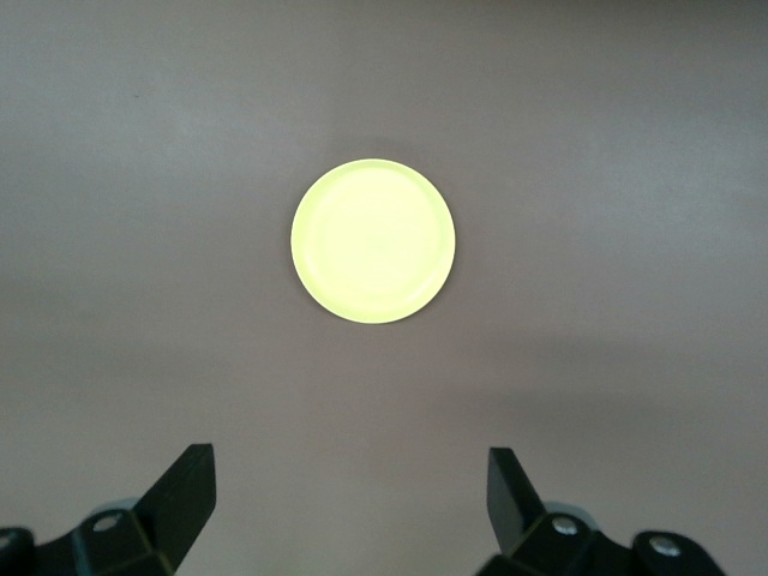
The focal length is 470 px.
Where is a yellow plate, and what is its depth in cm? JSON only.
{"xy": [372, 234], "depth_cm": 53.5}
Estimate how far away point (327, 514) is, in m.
0.593
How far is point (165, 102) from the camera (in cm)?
52.0
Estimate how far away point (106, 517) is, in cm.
10.9
